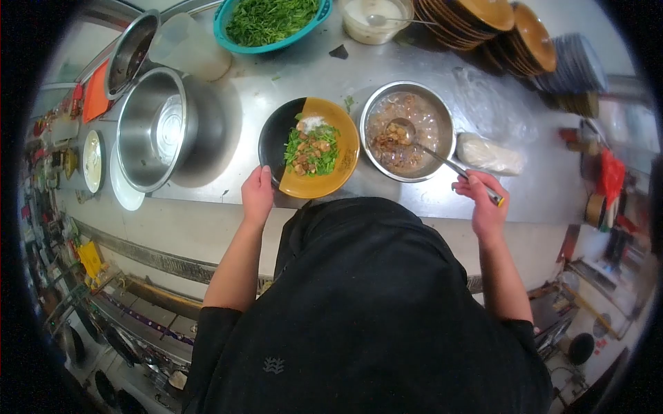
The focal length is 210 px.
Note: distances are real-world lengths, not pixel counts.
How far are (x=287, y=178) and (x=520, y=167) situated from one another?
2.286 ft

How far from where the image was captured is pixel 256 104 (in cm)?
47.0

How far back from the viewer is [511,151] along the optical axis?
0.473 m

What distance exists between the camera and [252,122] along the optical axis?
1.567 ft

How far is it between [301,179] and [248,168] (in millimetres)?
167

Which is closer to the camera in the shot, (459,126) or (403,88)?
(403,88)

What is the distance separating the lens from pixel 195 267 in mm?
1449

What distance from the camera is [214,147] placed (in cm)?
48.9

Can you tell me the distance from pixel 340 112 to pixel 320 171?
145 millimetres

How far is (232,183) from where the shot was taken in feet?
1.702

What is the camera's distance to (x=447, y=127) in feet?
1.555

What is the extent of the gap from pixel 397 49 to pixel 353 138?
11.93 inches

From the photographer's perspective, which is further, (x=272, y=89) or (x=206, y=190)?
(x=206, y=190)

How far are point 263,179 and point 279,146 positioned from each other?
0.311ft

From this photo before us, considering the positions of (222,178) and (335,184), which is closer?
(335,184)

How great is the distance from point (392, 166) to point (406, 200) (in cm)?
11.9

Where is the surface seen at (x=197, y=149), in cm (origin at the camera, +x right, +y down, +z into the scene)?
(-41.2, -16.0, 48.6)

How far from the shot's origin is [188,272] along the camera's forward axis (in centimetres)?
144.2

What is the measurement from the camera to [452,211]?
58.2cm

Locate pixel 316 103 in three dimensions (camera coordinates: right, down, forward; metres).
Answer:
(-0.058, -0.225, 0.426)

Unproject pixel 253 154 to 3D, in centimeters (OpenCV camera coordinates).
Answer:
(-22.9, -13.2, 50.0)
